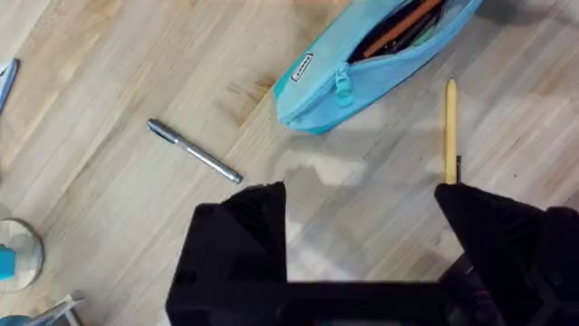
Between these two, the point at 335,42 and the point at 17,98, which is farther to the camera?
the point at 17,98

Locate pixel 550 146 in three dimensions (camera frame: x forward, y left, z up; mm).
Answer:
(346, -277, 21)

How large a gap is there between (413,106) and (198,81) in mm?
260

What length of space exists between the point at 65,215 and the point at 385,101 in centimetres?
44.7

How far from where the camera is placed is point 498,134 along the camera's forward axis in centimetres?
35.5

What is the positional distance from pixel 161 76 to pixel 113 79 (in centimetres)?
6.9

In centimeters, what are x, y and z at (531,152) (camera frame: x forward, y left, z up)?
(34.9, -26.0, 1.5)

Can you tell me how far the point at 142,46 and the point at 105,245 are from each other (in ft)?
0.88

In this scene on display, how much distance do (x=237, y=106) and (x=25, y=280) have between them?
0.38 meters

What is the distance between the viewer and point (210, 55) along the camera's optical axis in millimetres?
410

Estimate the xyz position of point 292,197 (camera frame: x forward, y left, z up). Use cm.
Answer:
(39.6, -0.7, -3.8)

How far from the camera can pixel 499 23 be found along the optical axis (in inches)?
13.85

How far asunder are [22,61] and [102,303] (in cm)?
35.3

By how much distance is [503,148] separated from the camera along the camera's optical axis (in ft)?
1.16

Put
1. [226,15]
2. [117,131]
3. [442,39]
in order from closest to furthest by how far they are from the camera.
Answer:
[442,39] < [226,15] < [117,131]

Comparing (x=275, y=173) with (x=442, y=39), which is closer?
(x=442, y=39)

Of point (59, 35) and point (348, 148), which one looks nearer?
point (348, 148)

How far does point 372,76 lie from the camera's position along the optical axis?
1.015 ft

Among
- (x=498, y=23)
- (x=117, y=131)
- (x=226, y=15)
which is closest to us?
(x=498, y=23)

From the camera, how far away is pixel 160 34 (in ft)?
1.38

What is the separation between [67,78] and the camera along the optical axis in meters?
0.45

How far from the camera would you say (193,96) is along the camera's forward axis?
16.34 inches

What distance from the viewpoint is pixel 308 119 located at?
348 millimetres
